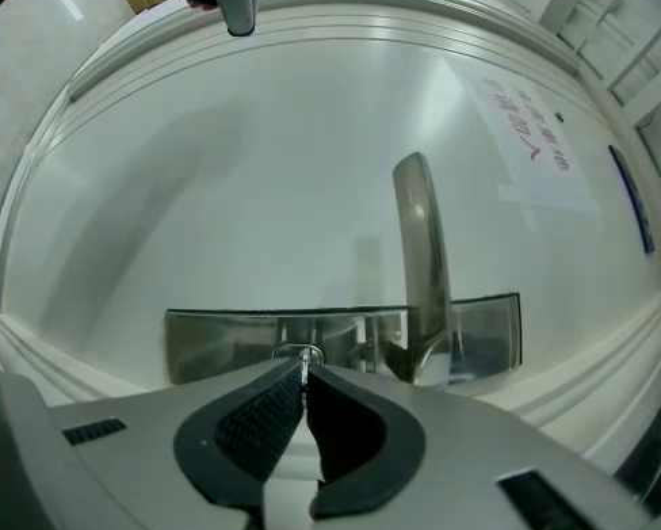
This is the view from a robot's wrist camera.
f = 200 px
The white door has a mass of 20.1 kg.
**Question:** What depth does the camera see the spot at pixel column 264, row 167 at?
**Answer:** I'd say 19.0cm.

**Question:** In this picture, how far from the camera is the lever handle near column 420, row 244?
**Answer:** Roughly 10.5cm from the viewpoint.

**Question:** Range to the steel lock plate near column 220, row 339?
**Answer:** 15.0cm or so.

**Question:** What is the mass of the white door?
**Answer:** The mass of the white door is 20.1 kg.

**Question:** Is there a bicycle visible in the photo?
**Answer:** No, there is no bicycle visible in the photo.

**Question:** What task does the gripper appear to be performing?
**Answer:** The gripper appears to be inserting or turning a key in a door lock.

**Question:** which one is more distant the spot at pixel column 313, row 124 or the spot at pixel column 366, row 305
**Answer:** The spot at pixel column 313, row 124, I'd say.

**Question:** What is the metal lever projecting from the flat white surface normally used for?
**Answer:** Opening a door

